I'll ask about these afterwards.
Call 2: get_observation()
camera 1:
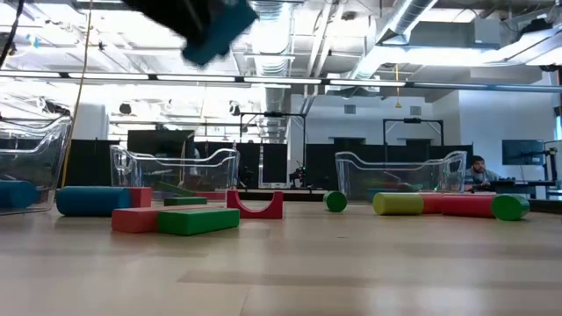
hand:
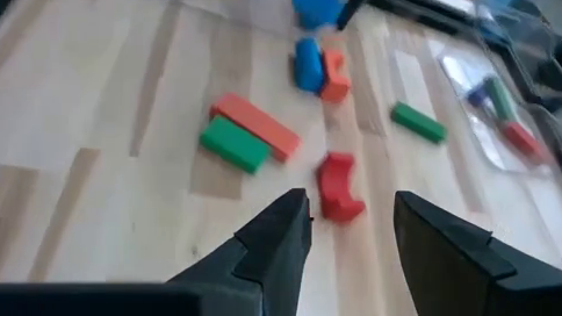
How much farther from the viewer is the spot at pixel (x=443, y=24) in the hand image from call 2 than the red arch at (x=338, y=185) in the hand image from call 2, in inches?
About 11.1 inches.
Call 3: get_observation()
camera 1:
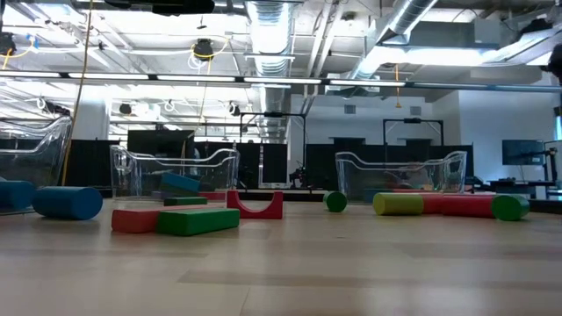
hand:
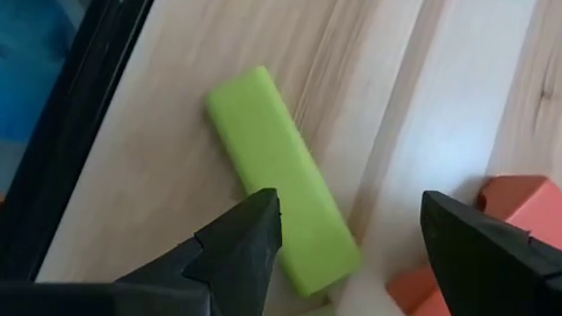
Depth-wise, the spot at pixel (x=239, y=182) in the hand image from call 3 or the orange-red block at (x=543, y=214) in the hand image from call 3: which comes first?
The orange-red block at (x=543, y=214) in the hand image from call 3 is nearer the lens.
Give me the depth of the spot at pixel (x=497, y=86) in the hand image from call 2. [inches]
About 21.4 inches.
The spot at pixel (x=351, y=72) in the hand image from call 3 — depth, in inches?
5.5 inches.
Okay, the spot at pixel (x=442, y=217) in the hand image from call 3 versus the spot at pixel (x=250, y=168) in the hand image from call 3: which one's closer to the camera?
The nearer one is the spot at pixel (x=442, y=217) in the hand image from call 3.
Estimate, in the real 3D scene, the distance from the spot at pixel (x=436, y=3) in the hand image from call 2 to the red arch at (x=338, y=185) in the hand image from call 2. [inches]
Somewhere around 19.4 inches.
